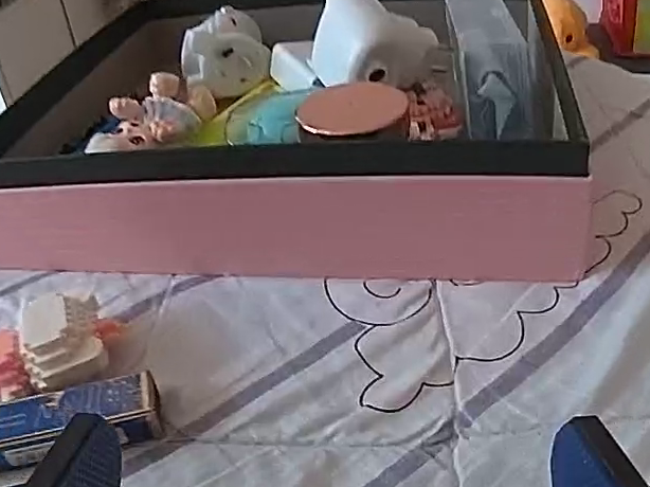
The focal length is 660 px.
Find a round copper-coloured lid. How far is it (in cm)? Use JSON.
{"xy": [353, 109], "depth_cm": 25.1}
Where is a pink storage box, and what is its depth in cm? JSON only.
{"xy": [358, 210], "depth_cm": 24.0}
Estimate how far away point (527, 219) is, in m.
0.228
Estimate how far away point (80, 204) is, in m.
0.262
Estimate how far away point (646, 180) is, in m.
0.282
